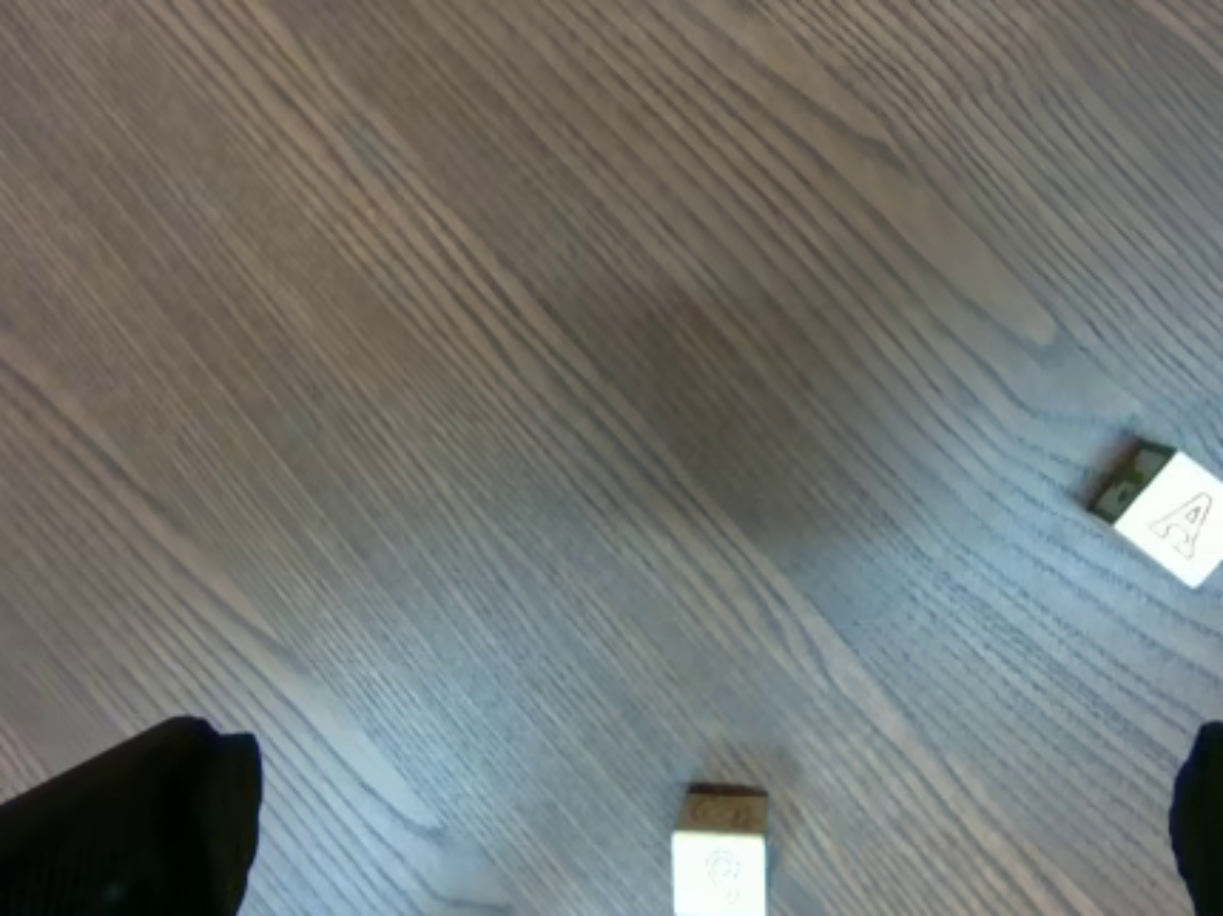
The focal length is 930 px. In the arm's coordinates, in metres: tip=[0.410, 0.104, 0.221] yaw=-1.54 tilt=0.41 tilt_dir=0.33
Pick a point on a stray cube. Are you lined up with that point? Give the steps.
Stray cube: at (1167, 504)
Where the gripper would land: (760, 504)
Offset right in the image ~ 0.121 m
Offset up in the image ~ 0.007 m
Image right, in the arm's axes = (cos(yaw), sin(yaw)) = (cos(-1.54), sin(-1.54)) = (0.031, -1.000)
Image up, in the arm's axes = (-sin(yaw), cos(yaw)) = (1.000, 0.031)
Move = offset right * image right + offset up * image up = 0.121 * (0.031, -1.000) + 0.007 * (1.000, 0.031) = (0.011, -0.121) m
Target = tip + move = (0.410, 0.104) + (0.011, -0.121) = (0.421, -0.017) m
Length of the move = sqrt(0.011**2 + (-0.121)**2) = 0.121 m
Lined up (within 0.02 m)? 0.121 >= 0.02, so no
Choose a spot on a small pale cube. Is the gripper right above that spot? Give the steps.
Small pale cube: at (718, 840)
Where the gripper would land: (760, 504)
Offset right in the image ~ -0.010 m
Offset up in the image ~ -0.109 m
Image right, in the arm's axes = (cos(yaw), sin(yaw)) = (cos(-1.54), sin(-1.54)) = (0.031, -1.000)
Image up, in the arm's axes = (-sin(yaw), cos(yaw)) = (1.000, 0.031)
Move = offset right * image right + offset up * image up = -0.010 * (0.031, -1.000) + (-0.109) * (1.000, 0.031) = (-0.109, 0.007) m
Target = tip + move = (0.410, 0.104) + (-0.109, 0.007) = (0.301, 0.111) m
Length of the move = sqrt((-0.109)**2 + 0.007**2) = 0.109 m
Lined up (within 0.02 m)? 0.109 >= 0.02, so no
